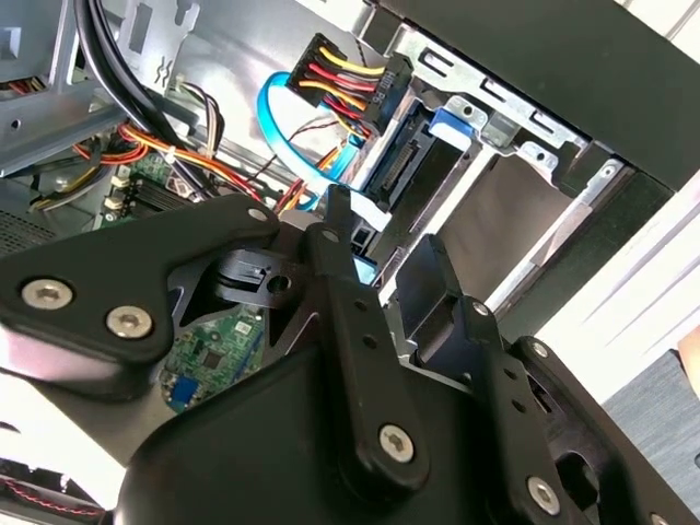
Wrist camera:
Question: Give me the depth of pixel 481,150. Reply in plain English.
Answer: The camera is 17.7 cm from pixel 481,150.

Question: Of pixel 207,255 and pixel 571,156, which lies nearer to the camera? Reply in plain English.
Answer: Pixel 207,255 is nearer.

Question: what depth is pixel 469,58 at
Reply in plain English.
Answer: 14.6 cm from the camera.

